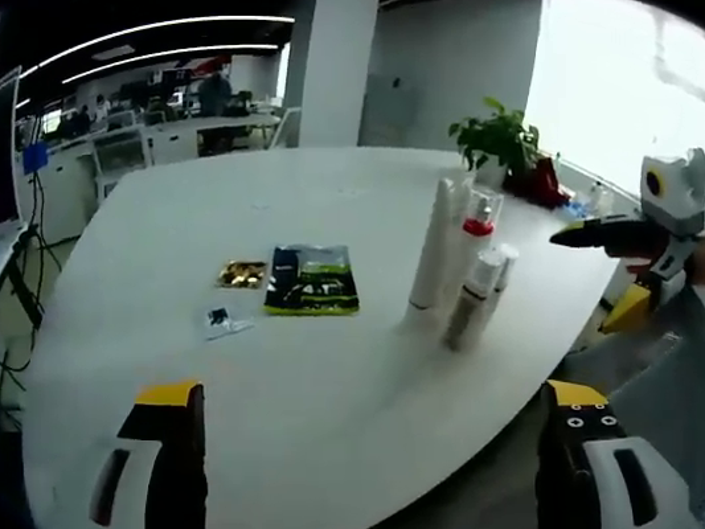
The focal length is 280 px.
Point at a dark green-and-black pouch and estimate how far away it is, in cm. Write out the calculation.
Position in the image: (310, 279)
Endpoints: (267, 280), (353, 280)
Span in the image = 353 - 267 = 86 px
Actual span ~ 11.9 cm
Depth = focal length * actual span / span in the image = 280 * 11.9 / 86 = 38.7 cm
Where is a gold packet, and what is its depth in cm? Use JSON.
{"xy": [242, 273], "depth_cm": 37.0}
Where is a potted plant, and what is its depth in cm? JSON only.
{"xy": [497, 140], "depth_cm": 87.7}
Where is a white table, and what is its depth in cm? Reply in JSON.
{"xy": [328, 393], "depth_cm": 24.1}
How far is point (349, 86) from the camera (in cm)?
263.2
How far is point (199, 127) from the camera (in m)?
1.838
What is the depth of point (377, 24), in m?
2.867
